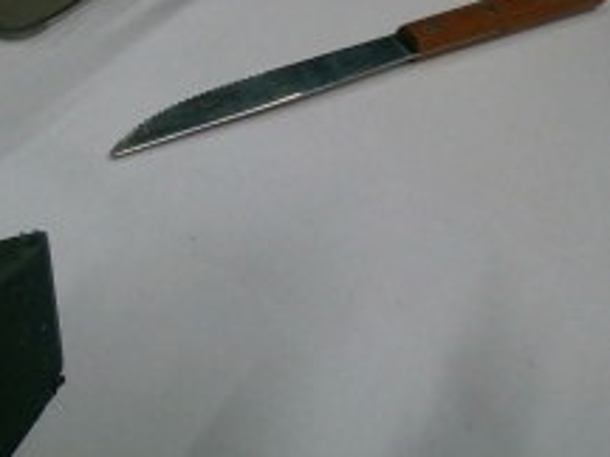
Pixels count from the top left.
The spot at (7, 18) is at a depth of 0.20 m.
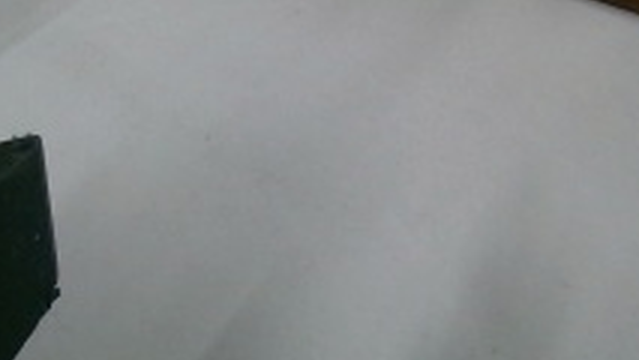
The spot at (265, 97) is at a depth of 0.17 m.
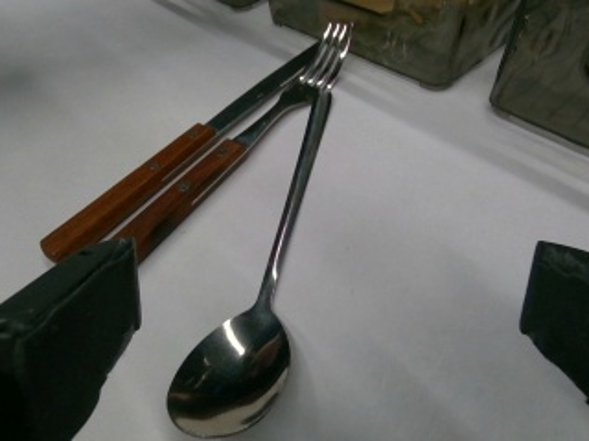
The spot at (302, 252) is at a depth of 0.16 m.
